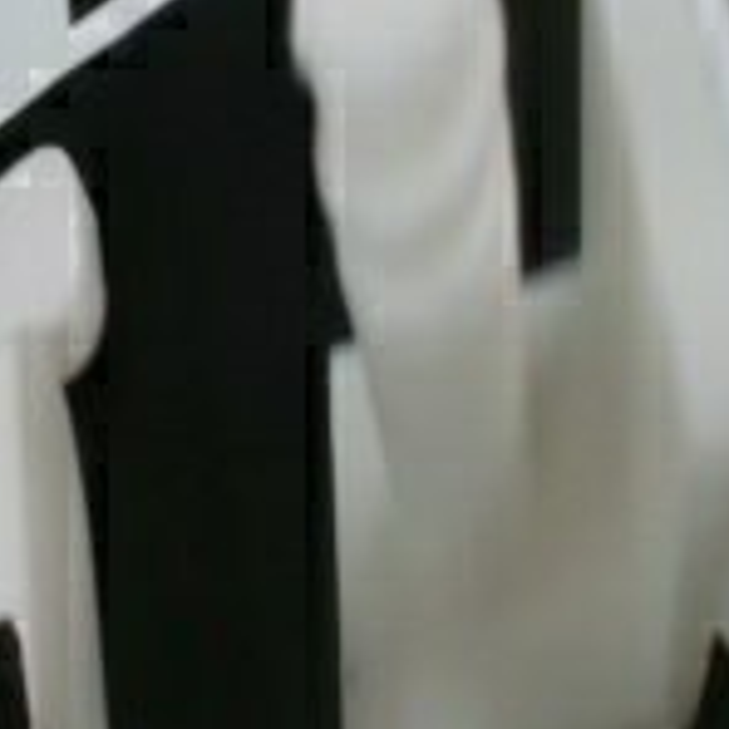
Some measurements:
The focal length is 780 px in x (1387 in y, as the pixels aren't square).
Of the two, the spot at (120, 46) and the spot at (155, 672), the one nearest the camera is the spot at (155, 672).
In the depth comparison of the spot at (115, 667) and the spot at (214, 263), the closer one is the spot at (115, 667).
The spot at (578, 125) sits 18.6 cm from the camera.
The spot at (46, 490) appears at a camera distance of 16.6 cm.
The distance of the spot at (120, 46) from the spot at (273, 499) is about 10.9 cm.
